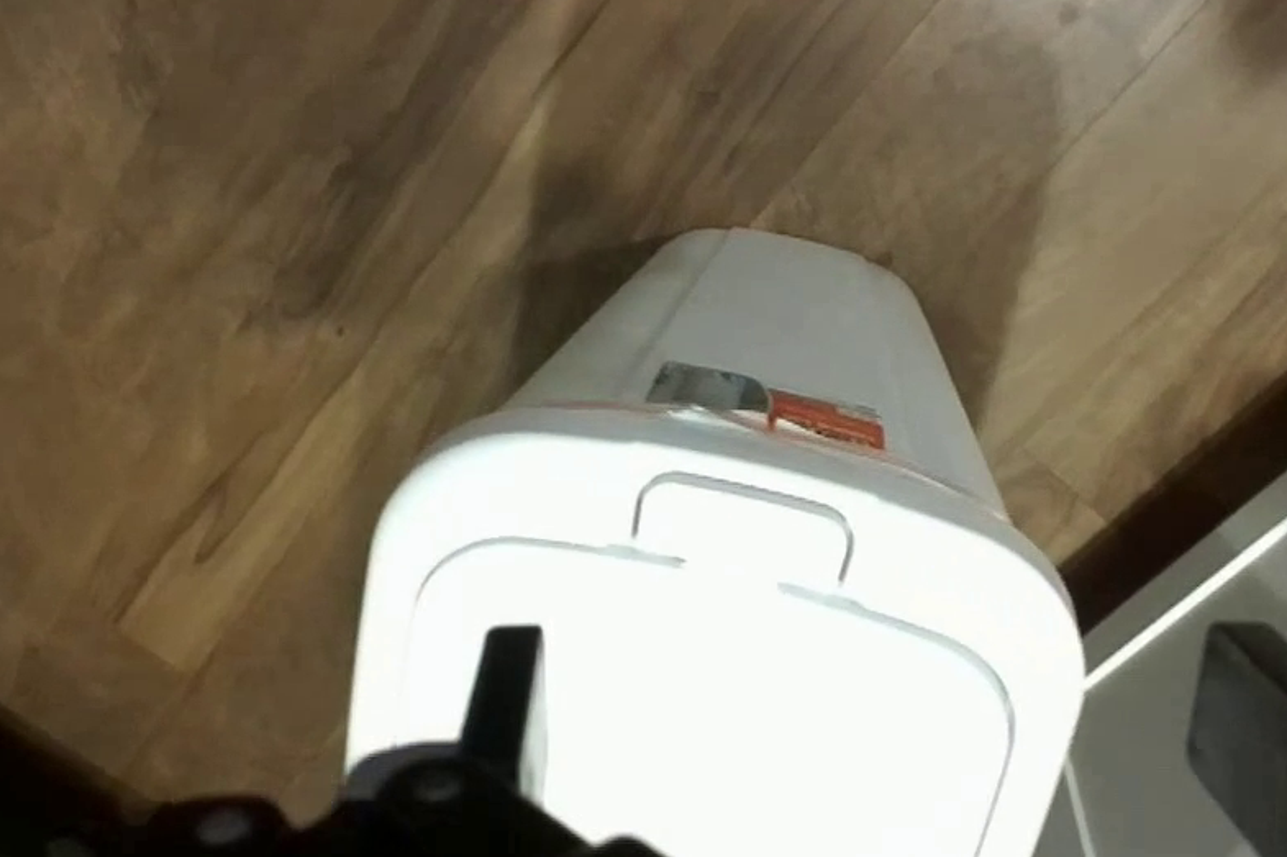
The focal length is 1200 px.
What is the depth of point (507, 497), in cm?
48.6
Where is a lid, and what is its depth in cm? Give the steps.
Pixel: (728, 685)
Edges: (383, 517), (1052, 785)
Apparent size = sqrt((1052 - 383)^2 + (785 - 517)^2) = 721 px
Real size ≈ 30.4 cm
Distance from the camera = focal length * real size / apparent size = 1200 * 30.4 / 721 = 50.6 cm
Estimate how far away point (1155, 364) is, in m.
1.002
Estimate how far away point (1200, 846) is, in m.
0.728
